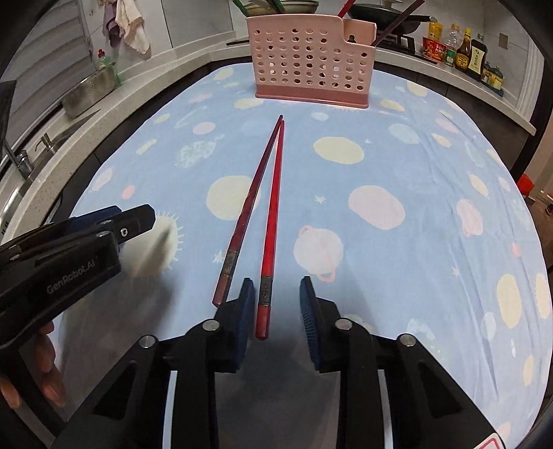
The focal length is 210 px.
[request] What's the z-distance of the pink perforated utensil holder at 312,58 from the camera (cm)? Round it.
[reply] 22 cm
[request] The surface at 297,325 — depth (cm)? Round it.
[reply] 12 cm
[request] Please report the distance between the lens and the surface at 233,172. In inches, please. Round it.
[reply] 8 in
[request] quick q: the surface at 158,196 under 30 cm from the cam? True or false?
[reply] True
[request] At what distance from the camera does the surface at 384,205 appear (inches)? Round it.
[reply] 6 in
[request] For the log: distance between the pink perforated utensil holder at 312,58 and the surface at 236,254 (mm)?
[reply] 279 mm
